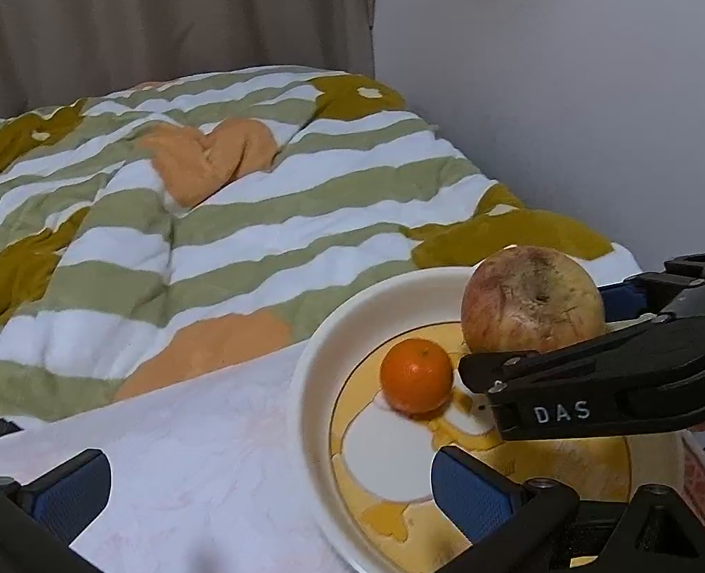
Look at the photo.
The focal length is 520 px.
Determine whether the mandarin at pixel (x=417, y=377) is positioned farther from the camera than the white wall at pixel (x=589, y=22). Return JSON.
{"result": false}
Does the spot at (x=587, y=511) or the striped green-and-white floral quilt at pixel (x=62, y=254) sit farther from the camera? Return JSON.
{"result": "striped green-and-white floral quilt at pixel (x=62, y=254)"}
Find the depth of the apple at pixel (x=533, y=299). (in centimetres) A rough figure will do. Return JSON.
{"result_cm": 23}
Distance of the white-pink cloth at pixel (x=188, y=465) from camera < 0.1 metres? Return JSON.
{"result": false}
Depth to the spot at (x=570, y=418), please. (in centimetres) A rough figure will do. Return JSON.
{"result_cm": 15}
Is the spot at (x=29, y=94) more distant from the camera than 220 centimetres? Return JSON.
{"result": false}
